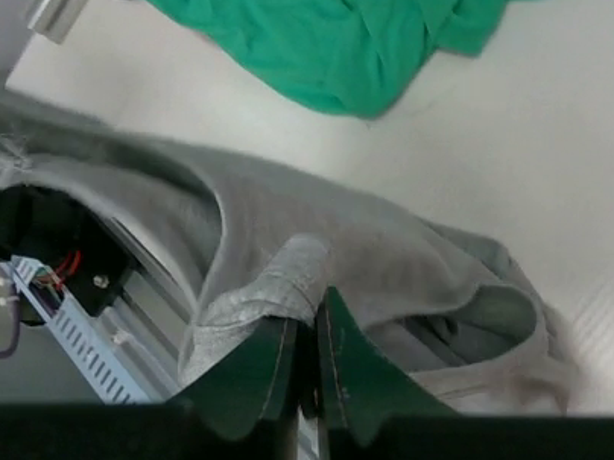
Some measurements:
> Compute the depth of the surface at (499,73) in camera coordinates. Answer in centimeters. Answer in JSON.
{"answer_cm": 42.2}
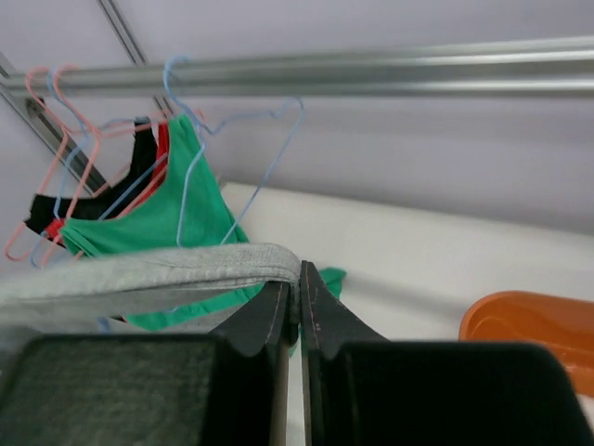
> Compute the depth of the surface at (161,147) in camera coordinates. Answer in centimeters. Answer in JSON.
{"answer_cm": 69.0}
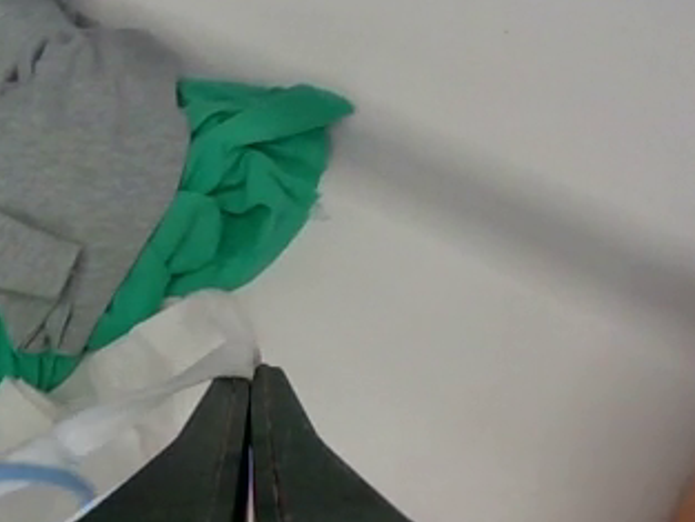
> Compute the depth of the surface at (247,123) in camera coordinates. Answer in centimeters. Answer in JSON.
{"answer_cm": 50.1}
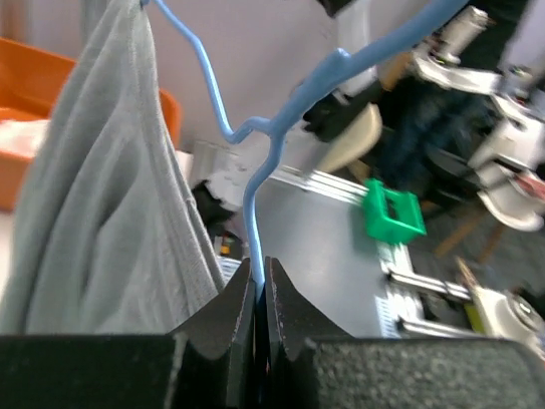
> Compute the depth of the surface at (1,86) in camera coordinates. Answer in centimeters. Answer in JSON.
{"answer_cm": 74.3}
